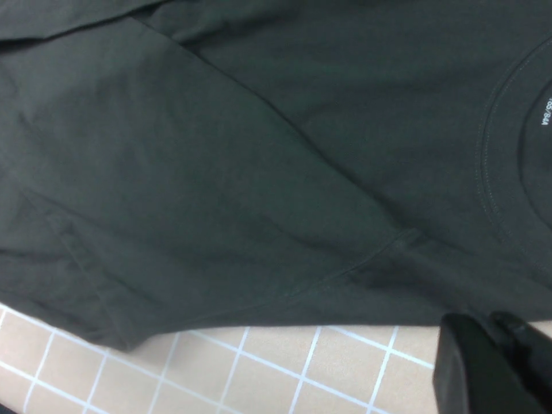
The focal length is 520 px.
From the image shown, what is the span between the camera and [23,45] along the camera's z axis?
1.477 ft

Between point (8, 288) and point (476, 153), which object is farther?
point (8, 288)

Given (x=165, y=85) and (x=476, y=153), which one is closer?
(x=476, y=153)

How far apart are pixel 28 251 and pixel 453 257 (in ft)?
1.065

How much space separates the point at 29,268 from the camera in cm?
41.9

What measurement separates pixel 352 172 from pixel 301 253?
0.069m

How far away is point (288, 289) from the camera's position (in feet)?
1.208

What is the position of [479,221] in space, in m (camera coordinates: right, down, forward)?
(0.136, 0.010, 0.347)

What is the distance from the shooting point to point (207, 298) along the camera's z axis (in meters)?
0.381

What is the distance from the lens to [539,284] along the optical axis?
13.12 inches

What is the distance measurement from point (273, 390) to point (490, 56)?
0.906ft

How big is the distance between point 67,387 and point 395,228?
273 mm

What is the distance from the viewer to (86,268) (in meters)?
0.406

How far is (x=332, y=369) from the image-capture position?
0.356 metres

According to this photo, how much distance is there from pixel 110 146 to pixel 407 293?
0.829 feet

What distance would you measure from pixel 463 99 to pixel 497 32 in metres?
0.052

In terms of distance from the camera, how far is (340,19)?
0.389m

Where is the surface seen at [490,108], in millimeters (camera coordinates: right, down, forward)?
(147, -67, 356)

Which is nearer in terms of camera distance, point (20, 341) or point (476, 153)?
point (476, 153)

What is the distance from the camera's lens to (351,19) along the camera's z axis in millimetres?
387

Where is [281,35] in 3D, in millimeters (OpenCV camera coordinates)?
(4, -129, 397)
